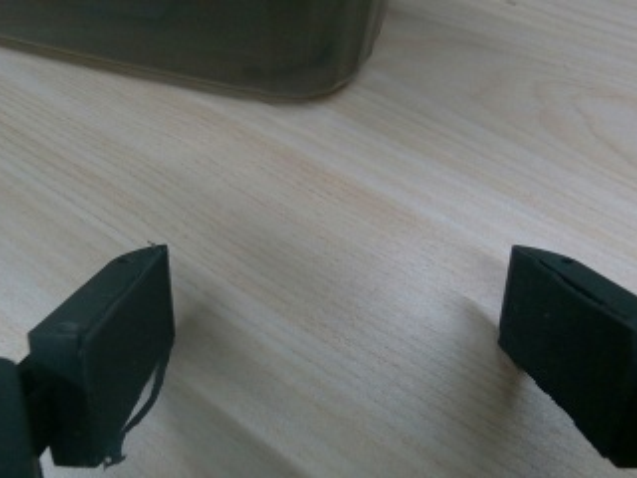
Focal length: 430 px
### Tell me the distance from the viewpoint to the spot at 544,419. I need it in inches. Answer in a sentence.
The range from the camera to the spot at 544,419 is 3.8 inches.

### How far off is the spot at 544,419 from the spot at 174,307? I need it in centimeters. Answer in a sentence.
The real-world distance between the spot at 174,307 and the spot at 544,419 is approximately 8.9 centimeters.

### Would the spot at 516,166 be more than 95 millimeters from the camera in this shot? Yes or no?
yes

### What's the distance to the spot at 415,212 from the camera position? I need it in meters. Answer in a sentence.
From the lens, the spot at 415,212 is about 0.122 meters away.

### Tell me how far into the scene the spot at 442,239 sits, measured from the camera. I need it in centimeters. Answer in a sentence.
The distance between the lens and the spot at 442,239 is 11.8 centimeters.

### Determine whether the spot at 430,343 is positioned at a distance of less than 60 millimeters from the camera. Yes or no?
no

